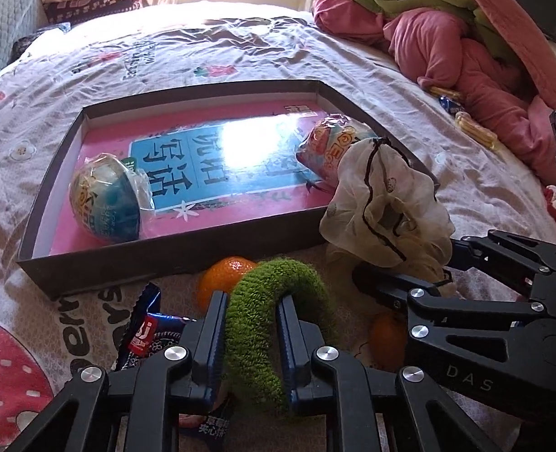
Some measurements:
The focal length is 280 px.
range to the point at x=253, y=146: 0.252 m
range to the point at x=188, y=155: 0.234 m
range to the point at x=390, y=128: 0.331 m
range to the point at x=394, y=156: 0.145 m
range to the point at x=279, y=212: 0.197 m
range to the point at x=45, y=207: 0.153 m
